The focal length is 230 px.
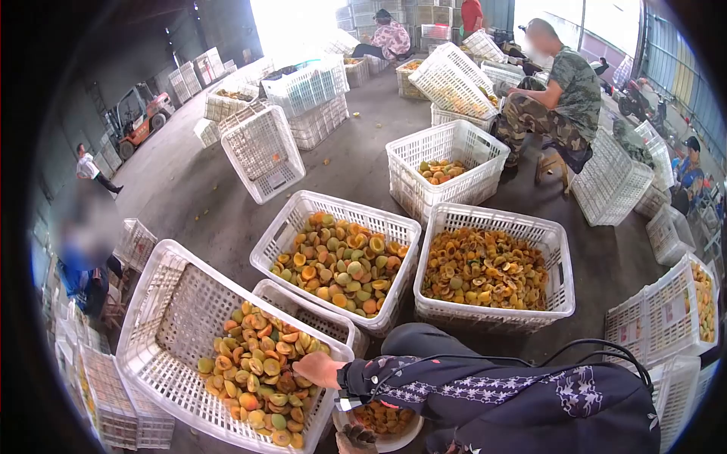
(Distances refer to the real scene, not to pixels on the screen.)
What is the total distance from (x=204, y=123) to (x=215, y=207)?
1.357 meters

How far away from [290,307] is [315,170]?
877 millimetres

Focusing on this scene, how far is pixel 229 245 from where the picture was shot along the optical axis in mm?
1078

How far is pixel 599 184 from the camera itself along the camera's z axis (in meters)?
0.872

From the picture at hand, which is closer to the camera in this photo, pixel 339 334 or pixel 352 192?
pixel 339 334

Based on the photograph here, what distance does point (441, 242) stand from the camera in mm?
838

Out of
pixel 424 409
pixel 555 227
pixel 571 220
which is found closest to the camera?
pixel 424 409

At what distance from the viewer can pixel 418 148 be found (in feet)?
3.619

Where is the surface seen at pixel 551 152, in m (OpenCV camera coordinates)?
(1.185, -0.585, 1.272)

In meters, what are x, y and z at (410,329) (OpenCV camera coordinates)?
(0.053, 0.204, 0.468)

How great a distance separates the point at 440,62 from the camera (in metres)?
1.000

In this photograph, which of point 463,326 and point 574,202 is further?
point 574,202

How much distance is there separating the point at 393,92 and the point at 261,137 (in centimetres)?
140.3

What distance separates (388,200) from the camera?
3.893 feet

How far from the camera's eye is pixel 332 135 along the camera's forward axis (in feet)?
5.197

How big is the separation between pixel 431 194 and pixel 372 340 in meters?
0.594

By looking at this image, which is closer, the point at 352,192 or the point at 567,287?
the point at 567,287

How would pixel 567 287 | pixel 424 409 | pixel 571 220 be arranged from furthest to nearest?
pixel 571 220 → pixel 567 287 → pixel 424 409

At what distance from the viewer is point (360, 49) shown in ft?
7.078

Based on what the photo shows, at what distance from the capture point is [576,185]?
107.7 centimetres

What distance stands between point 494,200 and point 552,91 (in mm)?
710

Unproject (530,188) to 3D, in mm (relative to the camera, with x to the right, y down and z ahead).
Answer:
(895, -287, 1215)

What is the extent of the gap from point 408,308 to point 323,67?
4.822 feet
